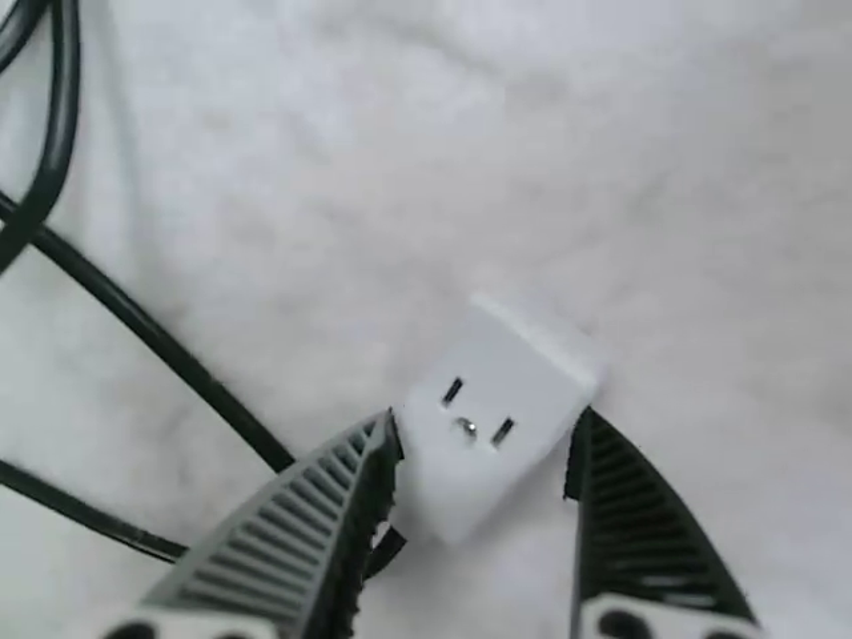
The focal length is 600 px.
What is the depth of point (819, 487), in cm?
13.2
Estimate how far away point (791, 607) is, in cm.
14.2
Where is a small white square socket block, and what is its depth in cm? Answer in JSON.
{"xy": [483, 416], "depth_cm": 13.0}
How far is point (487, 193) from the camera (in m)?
0.121
